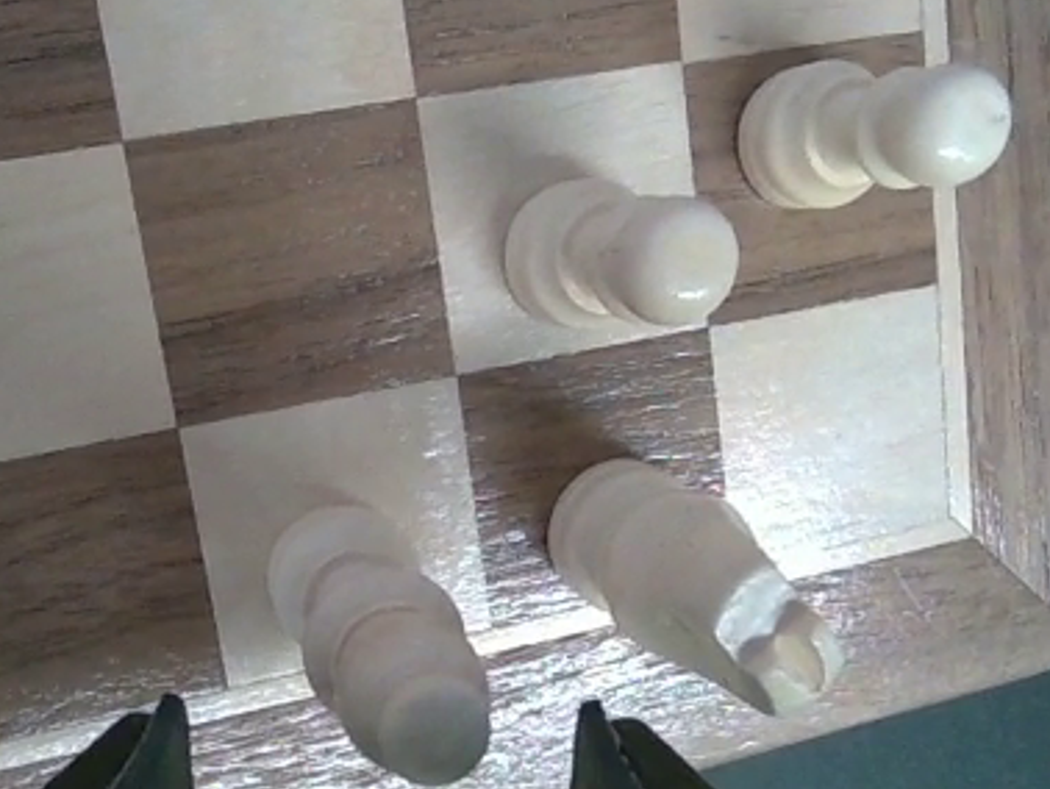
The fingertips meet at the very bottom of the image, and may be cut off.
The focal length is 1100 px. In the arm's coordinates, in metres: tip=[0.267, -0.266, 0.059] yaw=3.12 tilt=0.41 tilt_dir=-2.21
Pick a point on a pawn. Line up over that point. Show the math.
Pawn: pixel (829, 131)
Going straight down, the gripper lands at: (329, 664)
Gap right in the picture ≈ 0.049 m
Gap up in the picture ≈ 0.058 m
Picture right, in the arm's axes = (cos(yaw), sin(yaw)) = (cos(3.12), sin(3.12)) = (-1.000, 0.022)
Picture up, in the arm's axes = (-sin(yaw), cos(yaw)) = (-0.022, -1.000)
Move = gap right × picture right + gap up × picture up = 0.049 × (-1.000, 0.022) + 0.058 × (-0.022, -1.000) = (-0.050, -0.057) m
New position = tip + move = (0.267, -0.266) + (-0.050, -0.057) = (0.217, -0.323) m
Distance to move = √((-0.050)² + (-0.057)²) = 0.076 m
Lined up before moving (within 0.02 m)? 0.076 ≥ 0.02, so no
